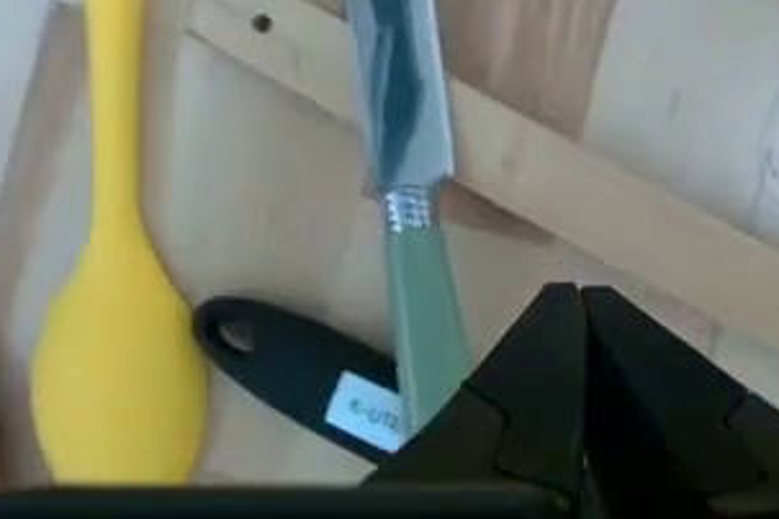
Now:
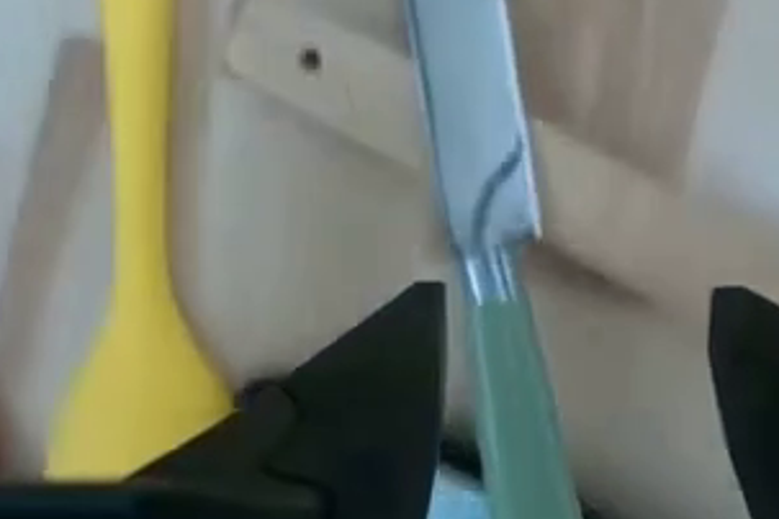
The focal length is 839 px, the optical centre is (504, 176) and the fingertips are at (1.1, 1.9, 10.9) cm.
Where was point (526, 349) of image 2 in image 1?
[437, 271]
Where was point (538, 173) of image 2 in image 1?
[454, 128]
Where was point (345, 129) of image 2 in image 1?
[291, 85]
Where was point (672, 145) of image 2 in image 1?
[576, 97]
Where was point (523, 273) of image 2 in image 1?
[444, 211]
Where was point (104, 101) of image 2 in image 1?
[85, 59]
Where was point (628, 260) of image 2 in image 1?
[534, 202]
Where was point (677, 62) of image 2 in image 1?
[582, 29]
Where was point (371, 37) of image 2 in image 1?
[315, 4]
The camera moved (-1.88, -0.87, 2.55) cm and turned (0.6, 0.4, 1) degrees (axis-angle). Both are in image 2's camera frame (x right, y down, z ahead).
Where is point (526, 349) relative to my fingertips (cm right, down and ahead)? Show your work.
Same point in image 1: (437, 271)
Lens distortion: small
Corrected for the turn = (437, 271) rotated by (-0.6, -0.4, -1) degrees = (433, 281)
Parallax in x = 433 - 526 = -93 px
Pixels from centre = 433 - 504 = -71 px
Depth = (focal length * move right - pixels from centre * move ahead) / parallax = (839 * (-1.88) - (-71) * 2.55) / (-93) = (-1577.32 - (-181.05)) / (-93) = -1396.27 / (-93) = 15.0 cm
Right of the camera = (x - centre x) * depth / focal length = (526 - 504) * 15.0 / 839 = 0.4 cm
Down from the camera = (y - centre y) * depth / focal length = (349 - 176) * 15.0 / 839 = 3.1 cm
From the fingertips = (right, down, depth) - fingertips = (0.4, 3.1, 15.0) - (1.1, 1.9, 10.9) = (-0.7, 1.2, 4.1) cm
Between the fingers? no
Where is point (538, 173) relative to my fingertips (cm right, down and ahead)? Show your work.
Same point in image 1: (454, 128)
Lens distortion: small
Corrected for the turn = (454, 128) rotated by (-0.6, -0.4, -1) degrees = (447, 138)
Parallax in x = 447 - 538 = -91 px
Pixels from centre = 447 - 504 = -57 px
Depth = (focal length * move right - pixels from centre * move ahead) / parallax = (839 * (-1.88) - (-57) * 2.55) / (-91) = (-1577.32 - (-145.35)) / (-91) = -1431.97 / (-91) = 15.7 cm
Right of the camera = (x - centre x) * depth / focal length = (538 - 504) * 15.7 / 839 = 0.6 cm
Down from the camera = (y - centre y) * depth / focal length = (173 - 176) * 15.7 / 839 = -0.1 cm
From the fingertips = (right, down, depth) - fingertips = (0.6, -0.1, 15.7) - (1.1, 1.9, 10.9) = (-0.5, -2.0, 4.8) cm
Between the fingers? no
